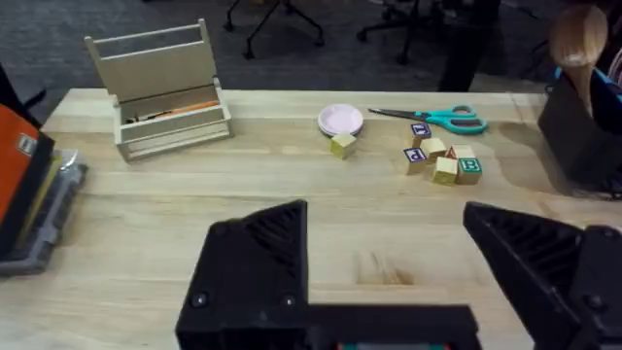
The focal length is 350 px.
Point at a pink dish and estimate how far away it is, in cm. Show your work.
Position in the image: (340, 118)
Edges: (318, 121), (361, 117)
Apparent size = sqrt((361 - 318)^2 + (121 - 117)^2) = 43 px
Physical size ≈ 7.9 cm
Distance from the camera = focal length * physical size / apparent size = 350 * 7.9 / 43 = 64.3 cm
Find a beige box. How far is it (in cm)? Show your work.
Position in the image: (160, 81)
Edges: (116, 98), (215, 71)
Apparent size = sqrt((215 - 116)^2 + (98 - 71)^2) = 103 px
Physical size ≈ 17.8 cm
Distance from the camera = focal length * physical size / apparent size = 350 * 17.8 / 103 = 60.5 cm
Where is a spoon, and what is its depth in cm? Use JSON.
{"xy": [579, 28], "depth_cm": 45.9}
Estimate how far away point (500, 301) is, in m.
0.436
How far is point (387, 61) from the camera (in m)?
2.490
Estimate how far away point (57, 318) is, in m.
0.426
